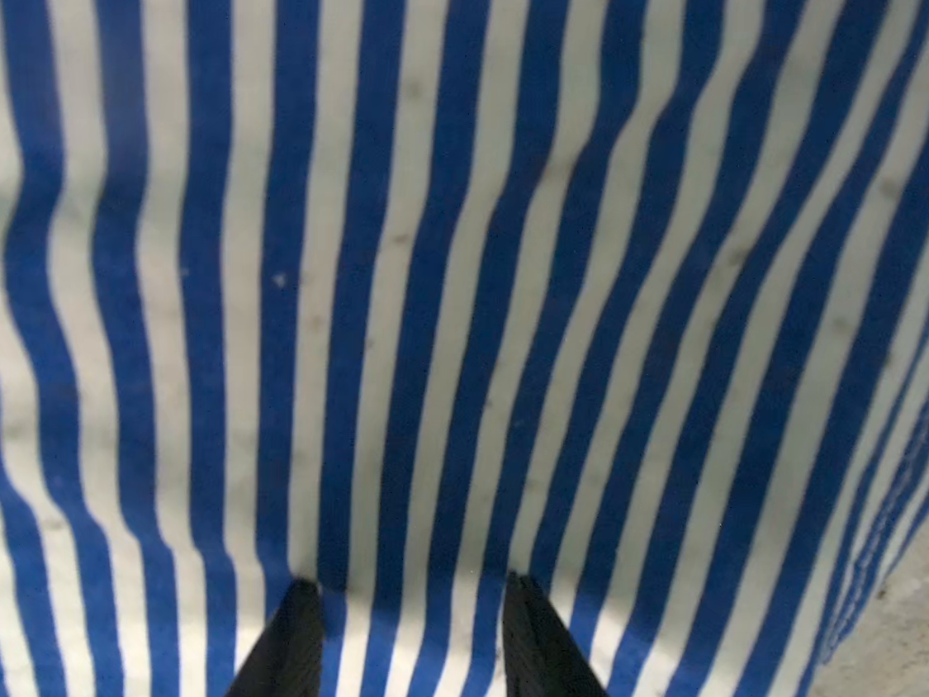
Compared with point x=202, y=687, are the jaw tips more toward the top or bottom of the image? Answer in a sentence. The jaw tips are closer to the top edge than point x=202, y=687.
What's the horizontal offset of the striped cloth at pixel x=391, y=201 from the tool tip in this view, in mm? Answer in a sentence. It comes to 1 millimetre left.
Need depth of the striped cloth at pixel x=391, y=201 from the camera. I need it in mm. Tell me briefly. 70 millimetres from the camera.
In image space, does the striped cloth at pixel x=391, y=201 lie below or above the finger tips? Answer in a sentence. In the photo, the striped cloth at pixel x=391, y=201 is above the finger tips.
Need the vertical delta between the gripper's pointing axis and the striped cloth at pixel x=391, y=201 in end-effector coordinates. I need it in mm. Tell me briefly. Estimate: 65 millimetres up.
